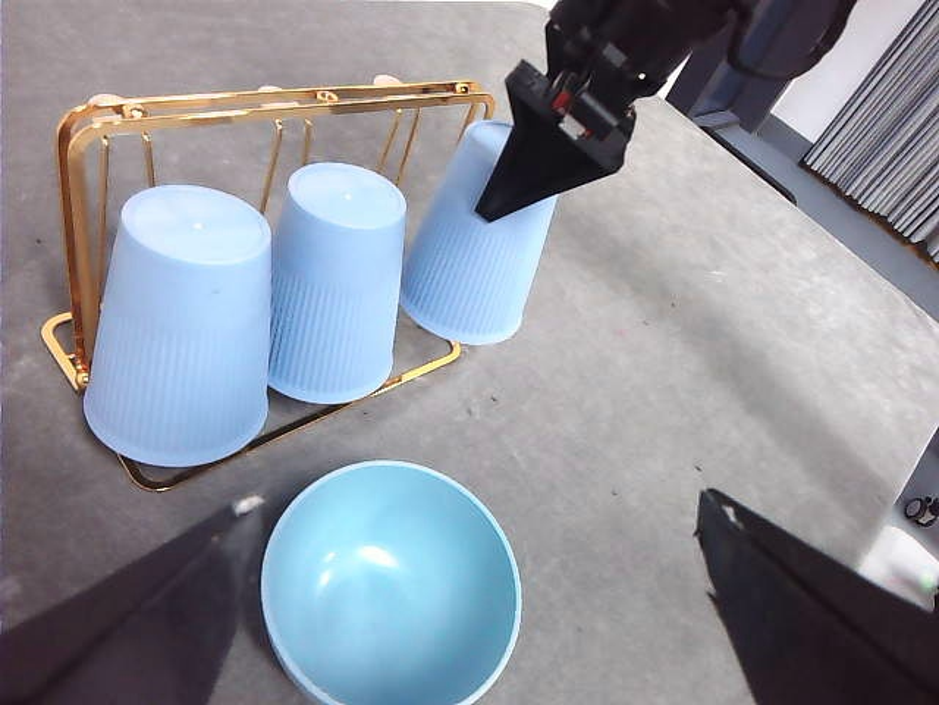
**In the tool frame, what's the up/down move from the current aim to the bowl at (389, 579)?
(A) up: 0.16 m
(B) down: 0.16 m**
B

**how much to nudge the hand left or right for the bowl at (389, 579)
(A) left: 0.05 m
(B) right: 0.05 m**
A

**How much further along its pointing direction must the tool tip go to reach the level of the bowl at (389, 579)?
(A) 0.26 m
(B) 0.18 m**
B

